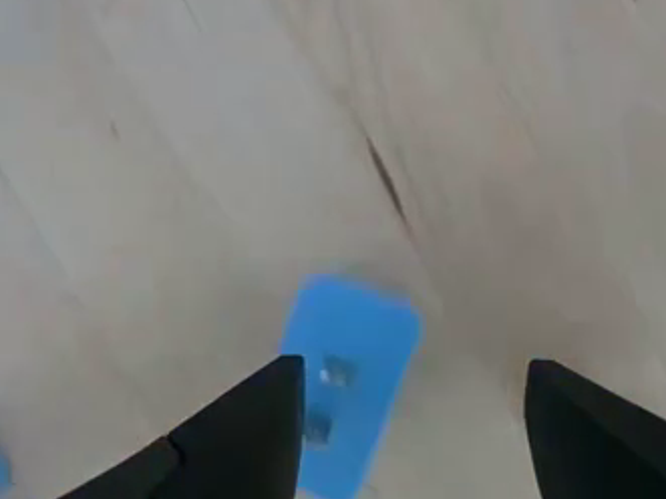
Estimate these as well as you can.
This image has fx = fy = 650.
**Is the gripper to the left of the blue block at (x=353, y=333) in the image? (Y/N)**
N

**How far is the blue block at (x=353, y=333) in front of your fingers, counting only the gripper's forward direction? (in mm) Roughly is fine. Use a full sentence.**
The forward offset of the blue block at (x=353, y=333) from the gripper's fingertips along the gripper's pointing direction is 35 mm.

